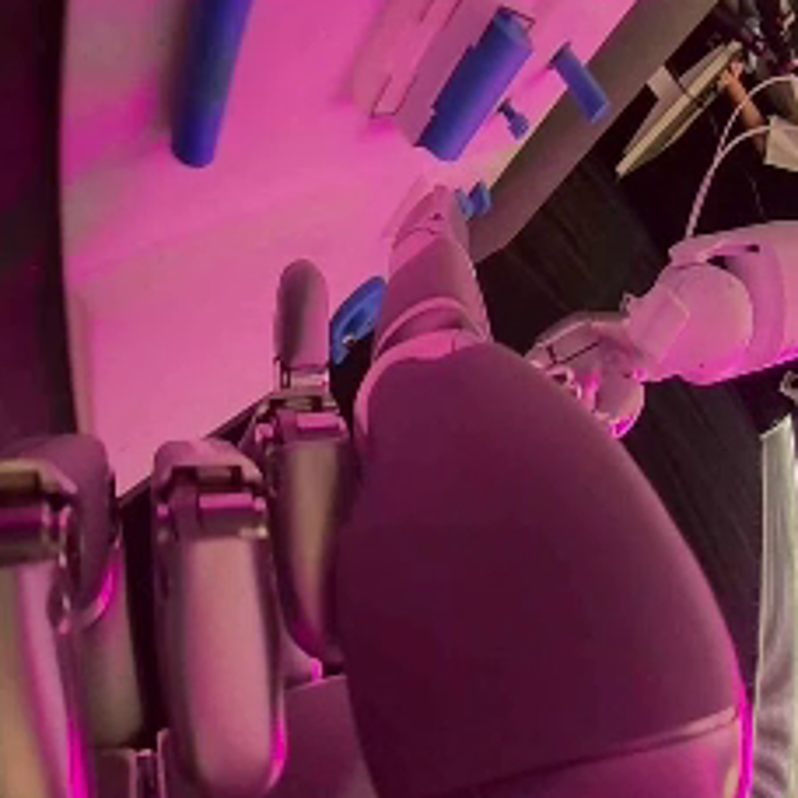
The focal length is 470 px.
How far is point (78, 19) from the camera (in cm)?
7.4
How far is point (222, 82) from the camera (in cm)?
10.2
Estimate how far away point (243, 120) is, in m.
0.140
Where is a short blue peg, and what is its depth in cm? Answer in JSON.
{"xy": [211, 47], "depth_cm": 9.3}
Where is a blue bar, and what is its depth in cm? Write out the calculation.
Pixel: (477, 82)
Edge pixels: (435, 152), (521, 16)
Apparent size = √((521 − 435)² + (152 − 16)²) = 161 px
Physical size ≈ 6.2 cm
Depth = focal length × physical size ÷ apparent size = 470 × 6.2 ÷ 161 = 18.1 cm
